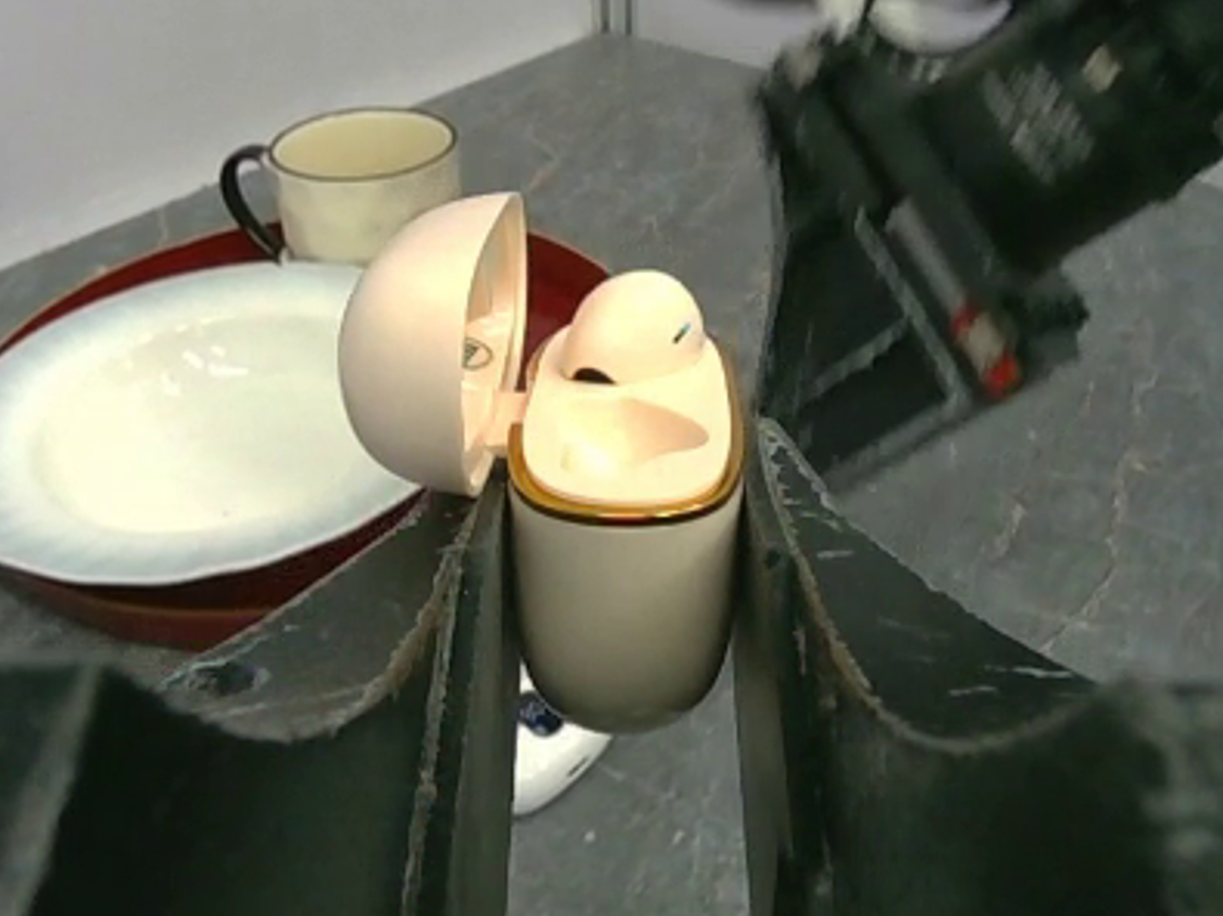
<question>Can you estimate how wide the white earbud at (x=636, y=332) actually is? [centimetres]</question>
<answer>Around 1.4 centimetres</answer>
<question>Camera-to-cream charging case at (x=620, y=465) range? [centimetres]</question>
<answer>Around 11.1 centimetres</answer>
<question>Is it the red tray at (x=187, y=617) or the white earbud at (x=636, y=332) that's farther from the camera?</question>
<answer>The red tray</answer>
